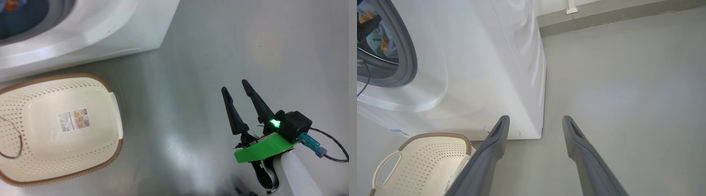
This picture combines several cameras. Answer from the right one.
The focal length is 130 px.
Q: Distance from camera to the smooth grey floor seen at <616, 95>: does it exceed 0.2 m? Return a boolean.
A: True
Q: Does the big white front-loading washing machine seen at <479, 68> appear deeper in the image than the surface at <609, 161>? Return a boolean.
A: False
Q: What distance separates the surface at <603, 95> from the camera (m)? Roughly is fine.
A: 0.47 m
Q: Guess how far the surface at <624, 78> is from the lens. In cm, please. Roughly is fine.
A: 49 cm
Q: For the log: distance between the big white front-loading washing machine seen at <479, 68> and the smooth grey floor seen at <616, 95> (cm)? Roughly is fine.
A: 45 cm
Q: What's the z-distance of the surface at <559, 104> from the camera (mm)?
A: 503 mm
